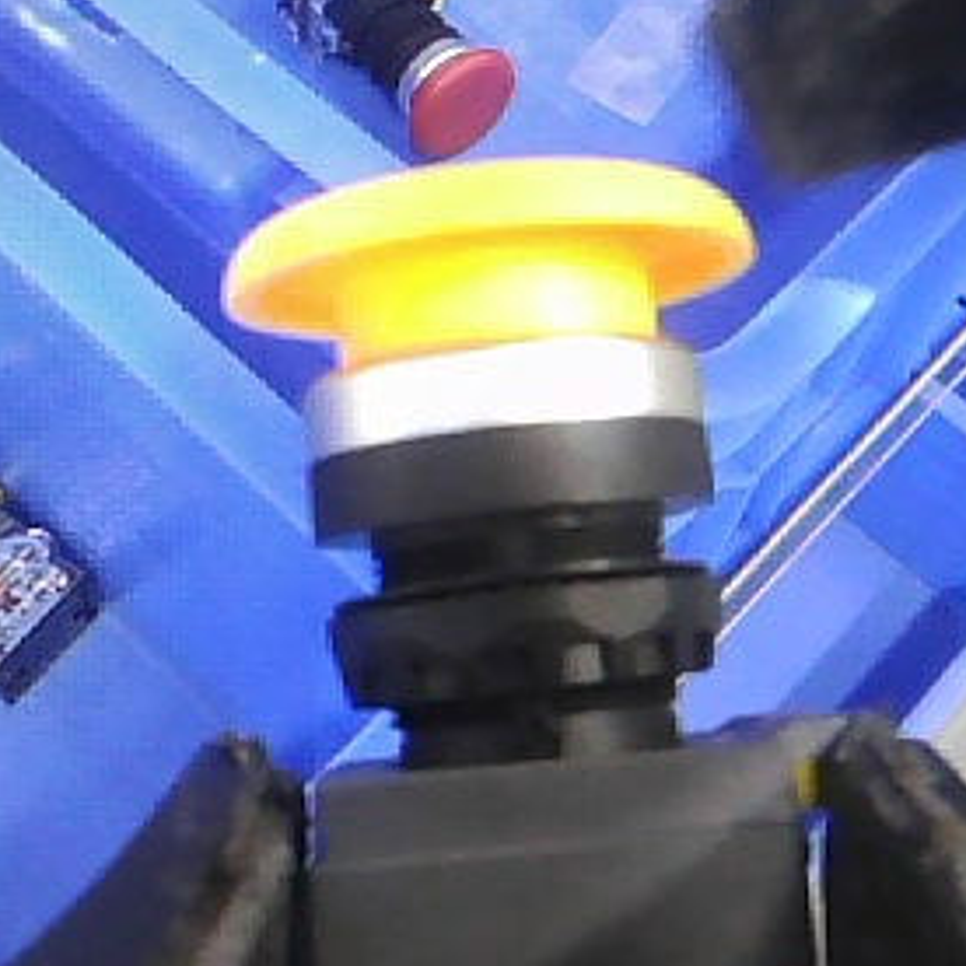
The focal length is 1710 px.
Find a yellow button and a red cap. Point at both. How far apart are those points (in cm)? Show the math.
Yellow button: at (477, 250), depth: about 11.2 cm
Red cap: at (463, 99), depth: about 52.4 cm
Offset across the image: about 10.1 cm
Depth offset = 52.4 - 11.2 = 41.2 cm
Straight-line distance = sqrt(offset across the image^2 + depth offset^2) = sqrt(10.1^2 + 41.2^2) = 42.4 cm
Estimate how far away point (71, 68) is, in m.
0.353
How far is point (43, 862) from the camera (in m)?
0.418
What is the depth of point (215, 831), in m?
0.106
